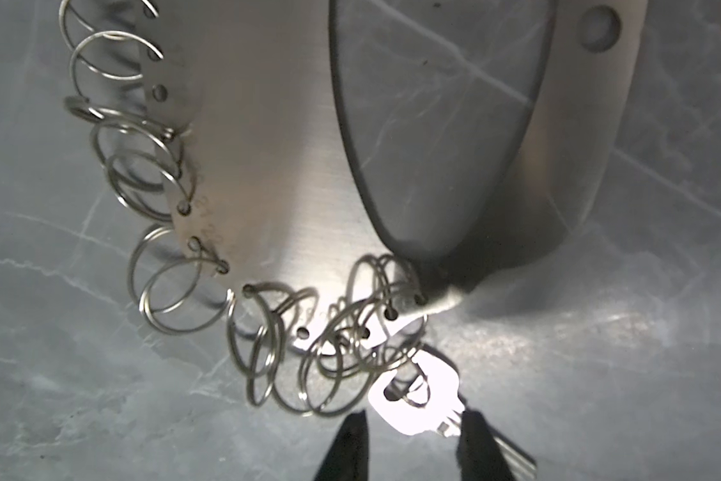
Please find the distance between the slim silver key at pixel <431, 407> and the gripper's fingertips. Give it in cm. approximately 3.4 cm
